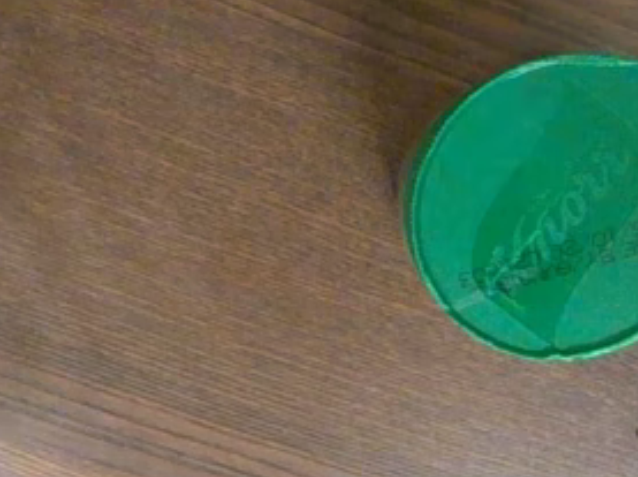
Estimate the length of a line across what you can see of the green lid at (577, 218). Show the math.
Physical span ≈ 6.3 cm
Edge pixels: (505, 74), (637, 338)
Span in the image = √((637 − 505)² + (338 − 74)²) = 295 px
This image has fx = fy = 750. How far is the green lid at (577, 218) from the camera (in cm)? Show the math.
Distance = focal length × physical span ÷ span in the image = 750 × 6.3 ÷ 295 = 16.0 cm
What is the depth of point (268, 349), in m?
0.27
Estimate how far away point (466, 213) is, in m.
0.16
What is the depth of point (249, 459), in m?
0.28
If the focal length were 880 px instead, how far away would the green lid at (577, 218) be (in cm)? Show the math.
Distance = focal length × physical span ÷ span in the image = 880 × 6.3 ÷ 295 = 18.8 cm
